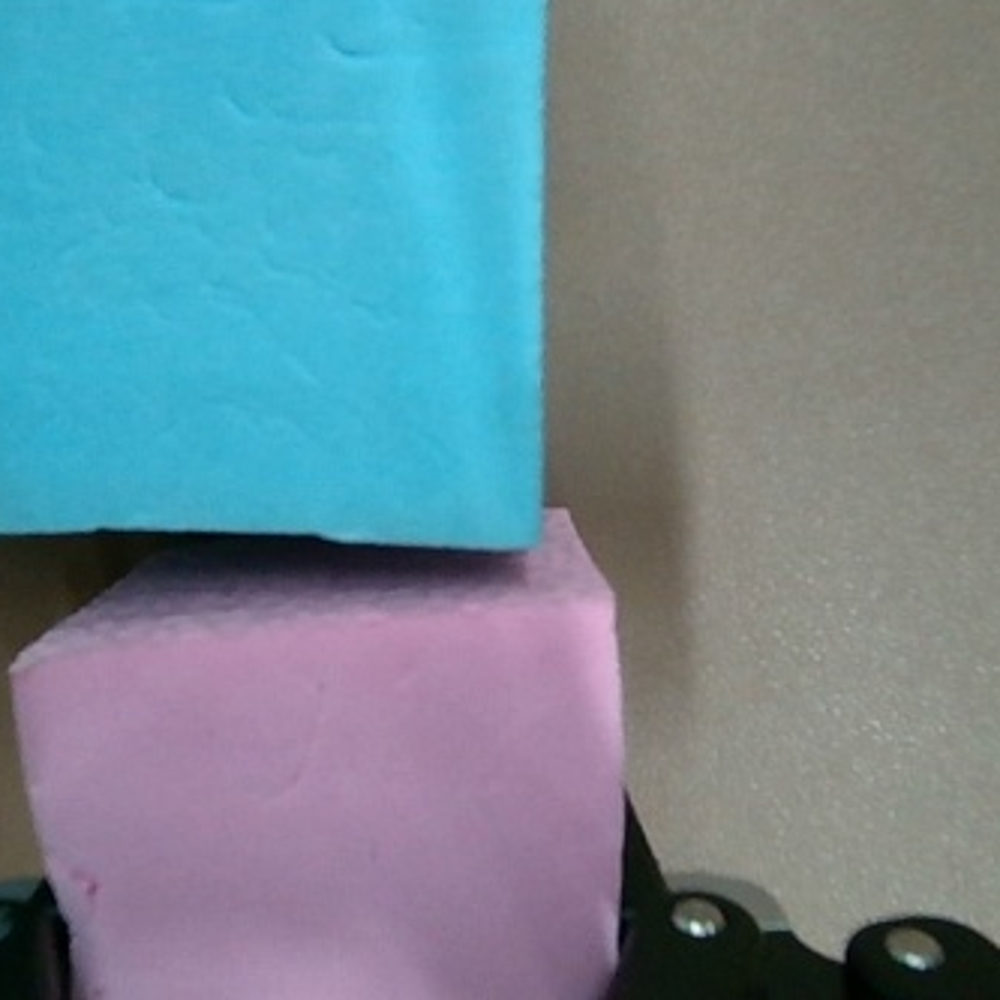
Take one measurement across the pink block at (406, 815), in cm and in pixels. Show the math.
Real span ≈ 5.7 cm
Edges: (43, 848), (620, 796)
Apparent span = √((620 − 43)² + (848 − 796)²) = 579 px
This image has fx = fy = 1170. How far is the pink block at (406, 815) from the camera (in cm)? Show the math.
Depth = focal length × real span / apparent span = 1170 × 5.7 / 579 = 11.5 cm
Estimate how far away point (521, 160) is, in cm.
10.8
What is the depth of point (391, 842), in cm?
11.3
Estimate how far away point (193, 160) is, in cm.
10.9
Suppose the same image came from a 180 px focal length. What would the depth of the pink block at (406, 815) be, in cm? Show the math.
Depth = focal length × real span / apparent span = 180 × 5.7 / 579 = 1.8 cm
